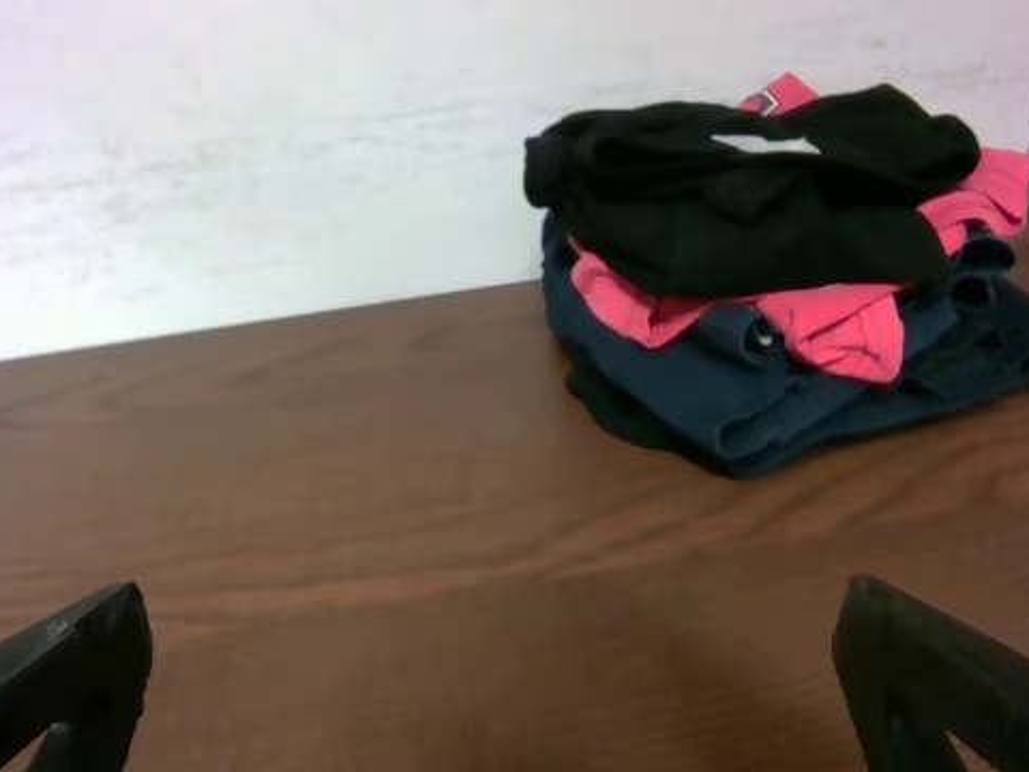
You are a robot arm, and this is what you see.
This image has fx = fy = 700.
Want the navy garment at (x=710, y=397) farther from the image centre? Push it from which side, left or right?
Left.
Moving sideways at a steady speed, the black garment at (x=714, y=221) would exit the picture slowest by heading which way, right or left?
Left.
